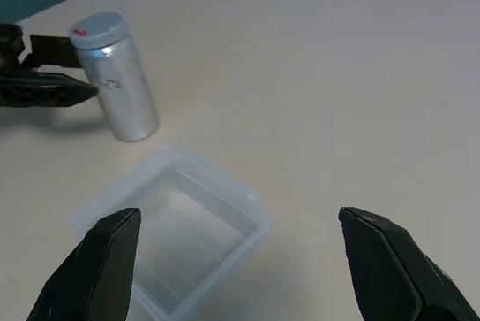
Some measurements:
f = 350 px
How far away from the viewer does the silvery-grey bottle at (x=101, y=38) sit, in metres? 0.285 metres
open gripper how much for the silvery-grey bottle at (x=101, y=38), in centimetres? 4.4 centimetres
